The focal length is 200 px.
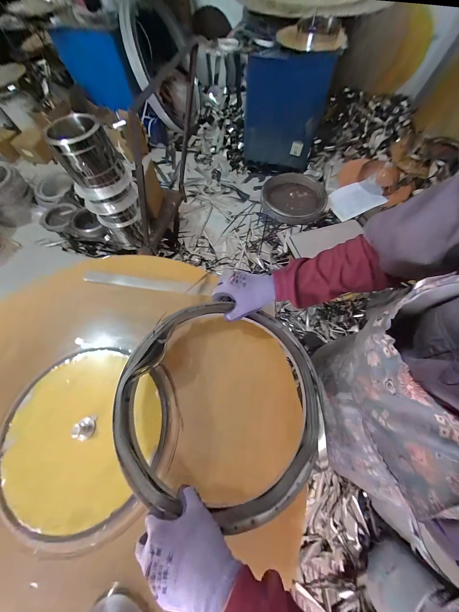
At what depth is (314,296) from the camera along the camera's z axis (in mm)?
379

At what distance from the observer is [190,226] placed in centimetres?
169.5

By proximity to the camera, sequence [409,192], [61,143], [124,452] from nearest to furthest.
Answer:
[124,452] < [61,143] < [409,192]

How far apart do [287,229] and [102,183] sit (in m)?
1.23

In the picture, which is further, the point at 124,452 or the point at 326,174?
the point at 326,174

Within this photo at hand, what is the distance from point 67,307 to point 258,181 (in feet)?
6.42

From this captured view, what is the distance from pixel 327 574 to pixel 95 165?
202.3 centimetres

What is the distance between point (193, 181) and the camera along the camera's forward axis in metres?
1.93

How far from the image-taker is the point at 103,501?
0.35m

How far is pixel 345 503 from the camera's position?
910 mm

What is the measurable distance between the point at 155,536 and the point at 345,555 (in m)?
1.13

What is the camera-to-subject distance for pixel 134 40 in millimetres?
1512

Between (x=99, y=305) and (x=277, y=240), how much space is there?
1384 millimetres

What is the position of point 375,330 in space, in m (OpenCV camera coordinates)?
(0.158, 0.027, 0.222)

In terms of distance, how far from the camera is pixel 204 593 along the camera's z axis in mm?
197

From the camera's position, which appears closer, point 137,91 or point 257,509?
point 257,509

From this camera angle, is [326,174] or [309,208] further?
[326,174]

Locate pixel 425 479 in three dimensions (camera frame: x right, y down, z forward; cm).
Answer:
(19.9, 17.6, 20.8)

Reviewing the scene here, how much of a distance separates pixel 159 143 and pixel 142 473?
2.64 metres

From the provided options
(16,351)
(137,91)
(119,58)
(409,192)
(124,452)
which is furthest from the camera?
(137,91)

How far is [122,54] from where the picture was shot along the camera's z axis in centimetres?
158.9

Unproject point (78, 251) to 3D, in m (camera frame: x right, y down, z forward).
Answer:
(-1.185, -0.426, 1.612)

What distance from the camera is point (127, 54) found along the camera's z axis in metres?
1.59
